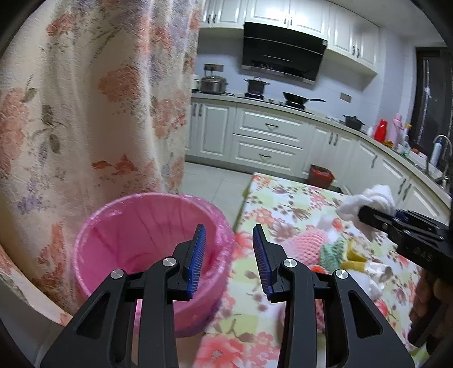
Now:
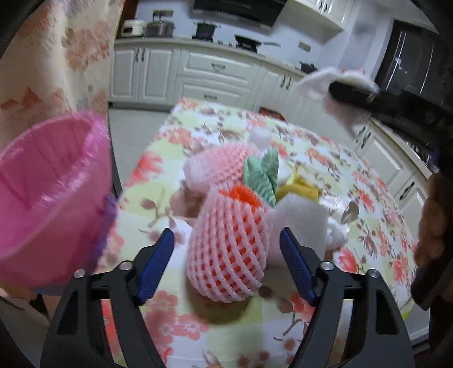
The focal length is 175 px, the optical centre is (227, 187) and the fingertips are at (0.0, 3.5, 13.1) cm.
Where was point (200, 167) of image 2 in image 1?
[292, 251]
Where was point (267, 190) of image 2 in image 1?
[335, 267]
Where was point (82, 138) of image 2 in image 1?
[190, 218]
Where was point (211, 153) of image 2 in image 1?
[296, 239]
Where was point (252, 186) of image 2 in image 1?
[326, 265]
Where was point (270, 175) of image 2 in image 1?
[338, 257]
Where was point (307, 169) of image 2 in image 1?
[358, 242]
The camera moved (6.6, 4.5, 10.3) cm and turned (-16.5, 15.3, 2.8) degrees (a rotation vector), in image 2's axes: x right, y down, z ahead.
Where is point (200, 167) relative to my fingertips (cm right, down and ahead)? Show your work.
Same point in image 1: (292, 251)
Lens distortion: too large to triangulate
Depth by eye ≈ 20.1 cm
Right of the camera = (x - centre x) · depth / focal length = (200 - 227) · 20.1 / 175 = -3.1 cm
Down from the camera = (y - centre y) · depth / focal length = (167 - 187) · 20.1 / 175 = -2.3 cm
From the fingertips = (right, down, depth) - fingertips = (-3.1, -2.3, 20.1) - (0.0, 3.5, 13.1) = (-3.1, -5.8, 7.0) cm
Between the fingers? no
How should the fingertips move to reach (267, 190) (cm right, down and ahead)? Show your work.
Same point in image 1: (335, 267)
Lens distortion: too large to triangulate
Depth by eye ≈ 17.8 cm
Right of the camera = (x - centre x) · depth / focal length = (267 - 227) · 17.8 / 175 = 4.1 cm
Down from the camera = (y - centre y) · depth / focal length = (190 - 187) · 17.8 / 175 = 0.3 cm
From the fingertips = (right, down, depth) - fingertips = (4.1, 0.3, 17.8) - (0.0, 3.5, 13.1) = (4.1, -3.2, 4.7) cm
Between the fingers? no
